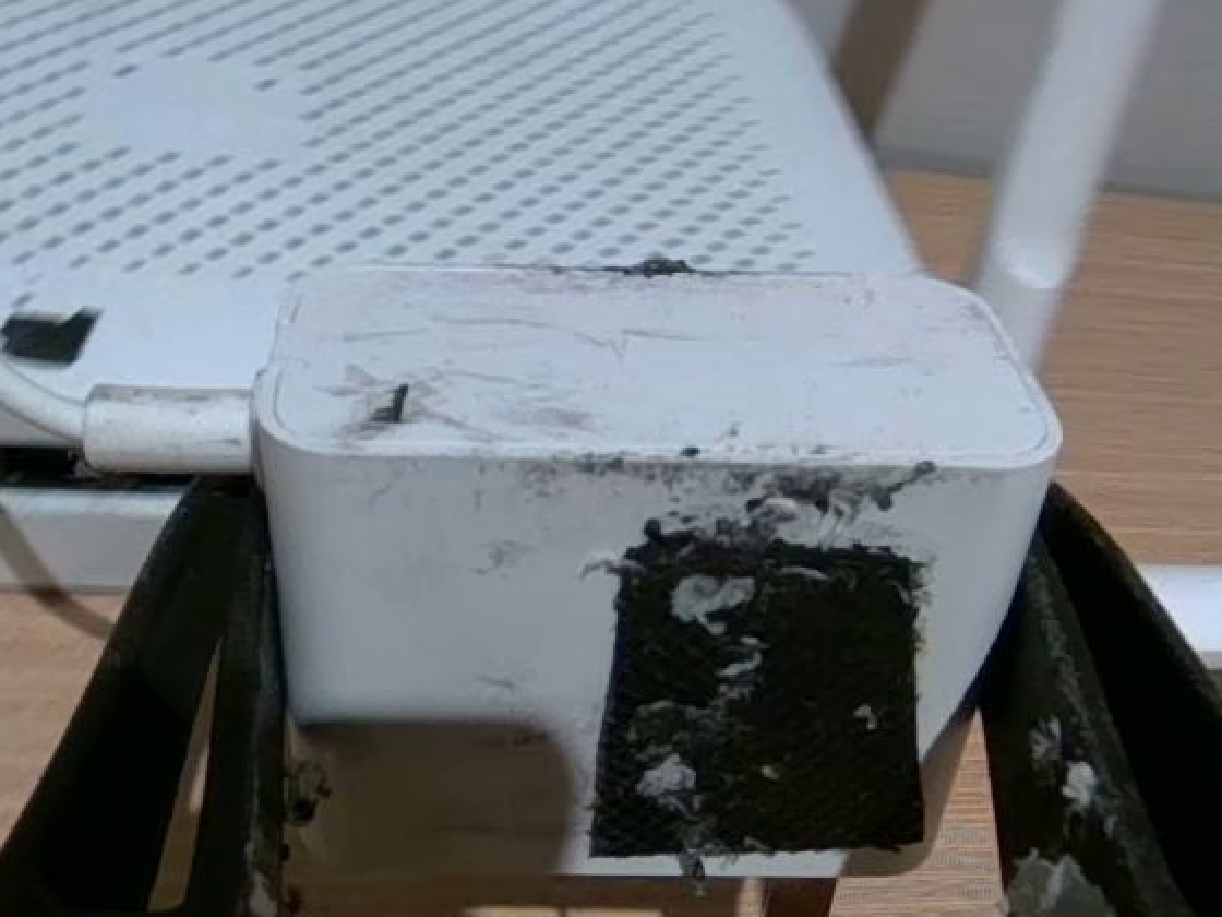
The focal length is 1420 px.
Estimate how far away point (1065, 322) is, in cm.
27.6
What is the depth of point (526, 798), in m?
0.117
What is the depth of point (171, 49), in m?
0.191
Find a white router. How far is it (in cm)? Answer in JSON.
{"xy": [169, 99], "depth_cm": 18.4}
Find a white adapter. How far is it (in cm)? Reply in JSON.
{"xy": [653, 485], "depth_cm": 9.9}
